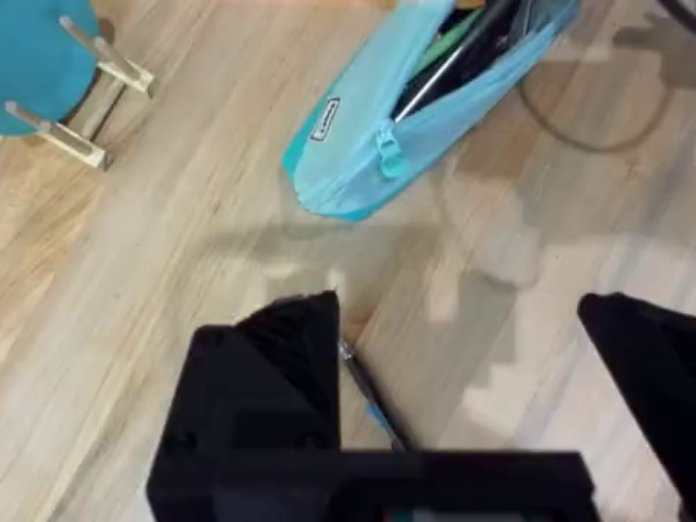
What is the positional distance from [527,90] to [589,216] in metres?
0.110

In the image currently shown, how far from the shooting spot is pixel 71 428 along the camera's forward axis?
1.308 ft

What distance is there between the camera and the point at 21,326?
402 millimetres

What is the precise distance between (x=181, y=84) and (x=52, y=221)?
0.146 metres

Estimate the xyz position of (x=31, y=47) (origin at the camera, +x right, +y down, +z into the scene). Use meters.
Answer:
(-0.208, -0.140, 0.345)

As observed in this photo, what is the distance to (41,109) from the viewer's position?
378 millimetres

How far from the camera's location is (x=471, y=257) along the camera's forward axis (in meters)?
0.411

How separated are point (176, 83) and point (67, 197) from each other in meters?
0.123

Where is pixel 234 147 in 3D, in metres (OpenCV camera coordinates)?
(-0.089, -0.089, 0.412)

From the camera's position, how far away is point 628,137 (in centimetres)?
41.8

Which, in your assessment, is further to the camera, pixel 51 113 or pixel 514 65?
pixel 51 113

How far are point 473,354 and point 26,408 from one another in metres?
0.344

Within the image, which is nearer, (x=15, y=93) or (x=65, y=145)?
(x=15, y=93)

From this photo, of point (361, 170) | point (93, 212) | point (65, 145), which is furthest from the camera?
point (93, 212)

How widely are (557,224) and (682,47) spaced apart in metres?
0.173

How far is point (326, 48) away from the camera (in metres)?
0.418

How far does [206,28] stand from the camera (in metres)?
0.417

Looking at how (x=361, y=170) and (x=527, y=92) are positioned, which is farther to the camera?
(x=527, y=92)

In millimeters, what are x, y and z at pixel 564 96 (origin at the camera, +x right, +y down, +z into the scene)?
(170, -129, 419)

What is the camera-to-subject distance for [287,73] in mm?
416

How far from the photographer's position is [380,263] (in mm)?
409

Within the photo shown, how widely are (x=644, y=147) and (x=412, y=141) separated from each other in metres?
0.210

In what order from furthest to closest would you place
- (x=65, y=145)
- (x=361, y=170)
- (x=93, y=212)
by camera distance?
(x=93, y=212) → (x=65, y=145) → (x=361, y=170)
